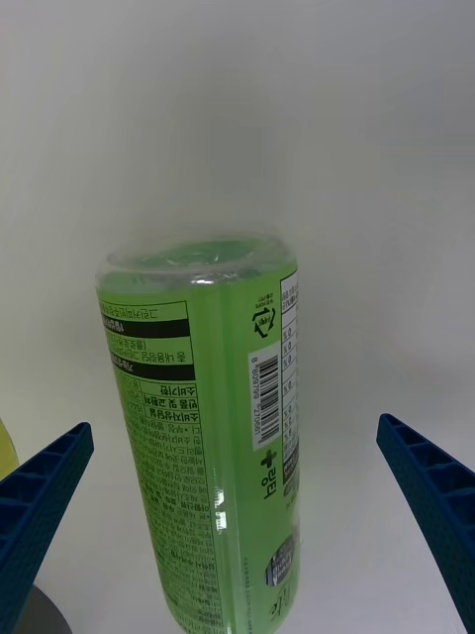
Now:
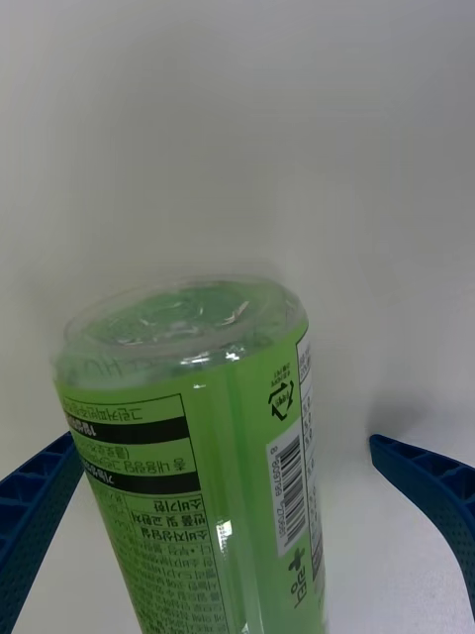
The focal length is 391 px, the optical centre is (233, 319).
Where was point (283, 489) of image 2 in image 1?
[260, 395]
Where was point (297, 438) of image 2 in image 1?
[276, 357]
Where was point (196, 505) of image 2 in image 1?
[191, 392]
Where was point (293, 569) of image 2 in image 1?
[265, 465]
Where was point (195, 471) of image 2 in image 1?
[192, 363]
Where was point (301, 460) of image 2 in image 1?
[278, 376]
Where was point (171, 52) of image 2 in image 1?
[213, 41]
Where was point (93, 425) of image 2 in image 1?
[122, 322]
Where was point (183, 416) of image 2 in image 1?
[186, 319]
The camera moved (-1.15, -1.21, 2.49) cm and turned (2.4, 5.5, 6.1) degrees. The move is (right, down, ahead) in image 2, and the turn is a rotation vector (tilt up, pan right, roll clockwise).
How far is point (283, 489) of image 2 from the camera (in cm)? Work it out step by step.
Match in image 1: (260, 395)
Lens distortion: small
With the camera's turn undone = (260, 395) rotated by (-2.4, -5.5, -6.1) degrees = (231, 411)
Disparity in y = 411 - 489 = -78 px
Pixels from centre = 411 - 319 = 92 px
Depth = (focal length * move down - pixels from centre * move ahead) / disparity = (391 * (-1.21) - 92 * 2.49) / (-78) = (-473.11 - 229.08) / (-78) = -702.19 / (-78) = 9.0 cm
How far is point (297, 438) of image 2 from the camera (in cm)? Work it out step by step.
Match in image 1: (276, 357)
Lens distortion: small
With the camera's turn undone = (276, 357) rotated by (-2.4, -5.5, -6.1) degrees = (243, 370)
Disparity in y = 370 - 438 = -68 px
Pixels from centre = 370 - 319 = 51 px
Depth = (focal length * move down - pixels from centre * move ahead) / disparity = (391 * (-1.21) - 51 * 2.49) / (-68) = (-473.11 - 126.99) / (-68) = -600.1 / (-68) = 8.8 cm
